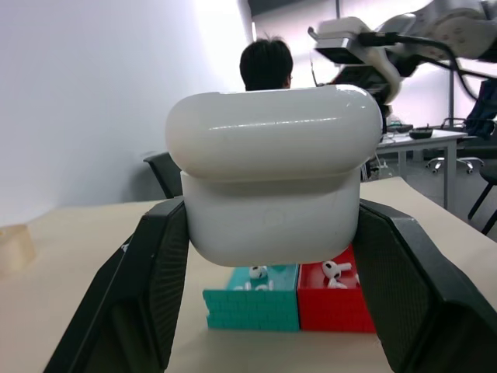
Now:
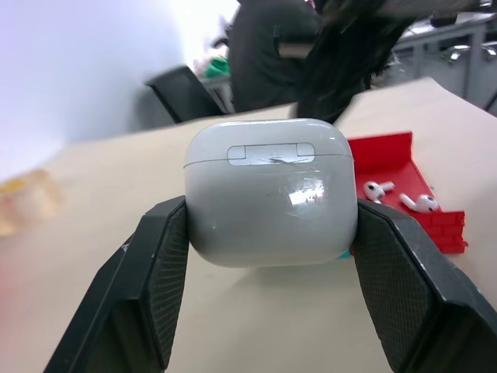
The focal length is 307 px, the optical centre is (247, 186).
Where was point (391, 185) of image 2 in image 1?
[349, 266]
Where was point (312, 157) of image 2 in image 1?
moved
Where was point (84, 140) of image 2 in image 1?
[75, 204]
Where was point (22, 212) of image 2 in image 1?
out of view
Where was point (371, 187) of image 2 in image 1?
[329, 266]
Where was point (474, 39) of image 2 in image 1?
[448, 152]
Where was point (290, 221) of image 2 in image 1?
moved
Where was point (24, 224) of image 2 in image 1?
out of view
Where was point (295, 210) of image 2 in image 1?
moved
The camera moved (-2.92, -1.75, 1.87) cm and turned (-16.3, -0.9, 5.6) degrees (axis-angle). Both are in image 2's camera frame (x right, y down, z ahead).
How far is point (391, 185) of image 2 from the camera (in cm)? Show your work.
Same point in image 1: (349, 266)
Lens distortion: small
With the camera's turn undone = (349, 266) rotated by (16.3, 0.9, -5.6) degrees = (354, 167)
Disparity in x = 354 - 391 = -37 px
Pixels from centre = 354 - 247 = 107 px
Depth = (focal length * move right - pixels from centre * move ahead) / disparity = (307 * (-2.92) - 107 * 1.87) / (-37) = (-896.44 - 200.09) / (-37) = -1096.53 / (-37) = 29.6 cm
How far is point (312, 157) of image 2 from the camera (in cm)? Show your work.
Same point in image 1: it moved, so can't triangulate
Estimated depth ≈ 9.0 cm
